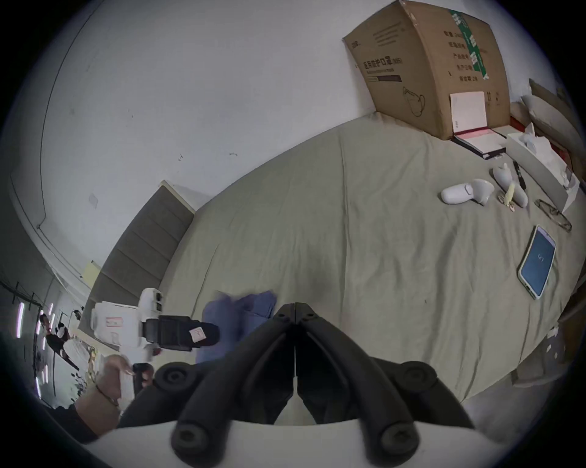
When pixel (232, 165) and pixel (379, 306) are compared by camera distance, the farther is pixel (232, 165).
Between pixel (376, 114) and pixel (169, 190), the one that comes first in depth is pixel (376, 114).
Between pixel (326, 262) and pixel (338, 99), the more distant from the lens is pixel (338, 99).
